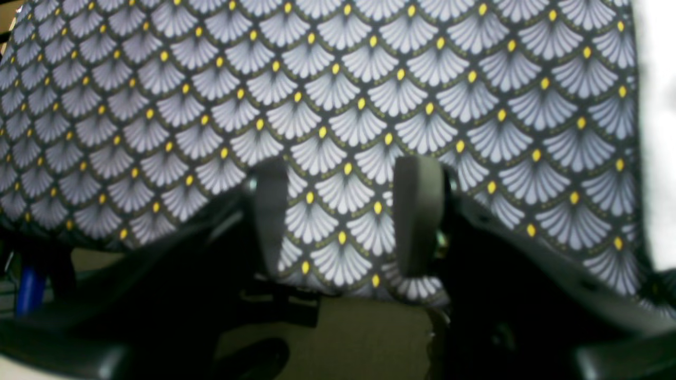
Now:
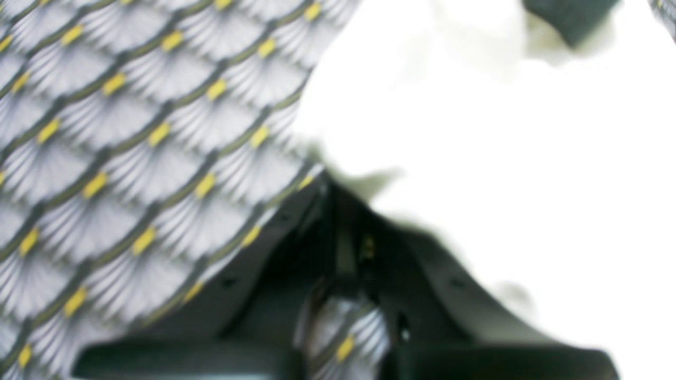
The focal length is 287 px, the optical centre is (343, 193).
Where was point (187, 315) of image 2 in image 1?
on the gripper
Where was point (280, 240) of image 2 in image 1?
on the gripper
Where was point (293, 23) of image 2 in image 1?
out of view
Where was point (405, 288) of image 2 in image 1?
on the gripper
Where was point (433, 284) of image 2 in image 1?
on the gripper
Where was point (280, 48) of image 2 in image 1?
out of view
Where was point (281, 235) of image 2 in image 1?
on the gripper
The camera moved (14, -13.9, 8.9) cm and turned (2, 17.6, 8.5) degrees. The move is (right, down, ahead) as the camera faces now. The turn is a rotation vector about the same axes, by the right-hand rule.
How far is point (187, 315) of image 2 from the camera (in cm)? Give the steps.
In image 1: it moves with the camera, so can't triangulate
Depth ≈ 5.5 cm
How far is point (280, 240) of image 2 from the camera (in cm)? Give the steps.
In image 1: it moves with the camera, so can't triangulate
Depth ≈ 7.7 cm
